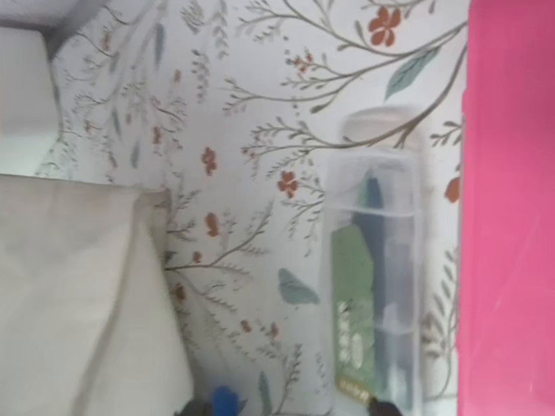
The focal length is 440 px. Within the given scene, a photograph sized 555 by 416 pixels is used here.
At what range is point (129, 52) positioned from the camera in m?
0.352

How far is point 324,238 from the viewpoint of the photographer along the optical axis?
0.220m

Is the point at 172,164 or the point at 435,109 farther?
the point at 172,164

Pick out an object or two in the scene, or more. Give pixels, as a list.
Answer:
- clear case [377, 272]

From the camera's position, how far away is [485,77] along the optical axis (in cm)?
13.5

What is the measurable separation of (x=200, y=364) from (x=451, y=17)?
27.4 centimetres

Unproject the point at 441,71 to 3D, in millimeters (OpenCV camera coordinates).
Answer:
(63, -49, 163)

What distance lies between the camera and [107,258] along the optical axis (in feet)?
0.929

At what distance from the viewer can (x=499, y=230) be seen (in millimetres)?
140

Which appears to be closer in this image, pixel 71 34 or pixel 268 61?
pixel 268 61

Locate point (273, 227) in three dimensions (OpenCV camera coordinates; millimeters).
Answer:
(-2, 9, 248)

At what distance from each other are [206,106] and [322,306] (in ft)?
0.460

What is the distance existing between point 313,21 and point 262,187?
0.292 feet

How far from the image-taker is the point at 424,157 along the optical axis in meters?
0.174

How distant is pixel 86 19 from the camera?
0.414 meters

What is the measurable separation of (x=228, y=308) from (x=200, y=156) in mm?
96

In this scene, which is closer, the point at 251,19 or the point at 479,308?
the point at 479,308

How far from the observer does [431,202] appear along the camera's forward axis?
174 millimetres
